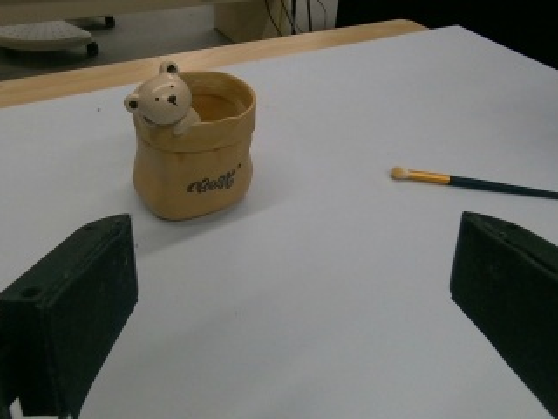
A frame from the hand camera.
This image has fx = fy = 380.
What's the range from the camera to point (x=213, y=37)? (Unit: inches) Leave out the unit.
Answer: 78.2
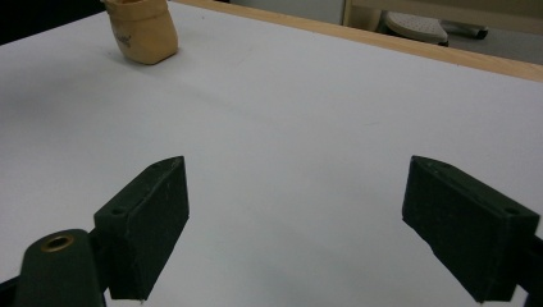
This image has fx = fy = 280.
What's the range from the camera to point (x=286, y=21)? (Unit: inches) Leave out the unit.
Answer: 20.2
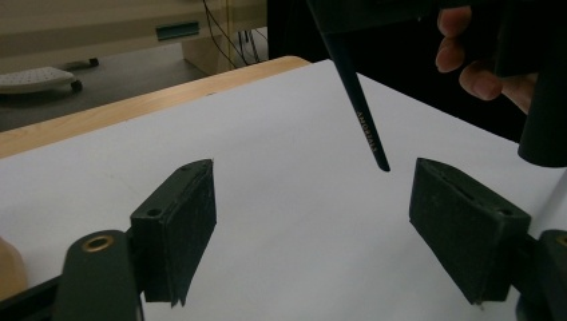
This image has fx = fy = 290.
What's the range from the camera to point (x=314, y=149)? (Unit: inches) Leave out the unit.
Answer: 14.2
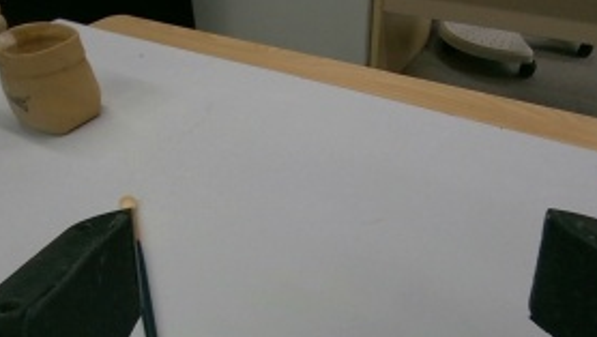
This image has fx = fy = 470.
What's the range from the camera to point (x=155, y=80)? (Unit: inches) Leave out the unit.
Answer: 19.8
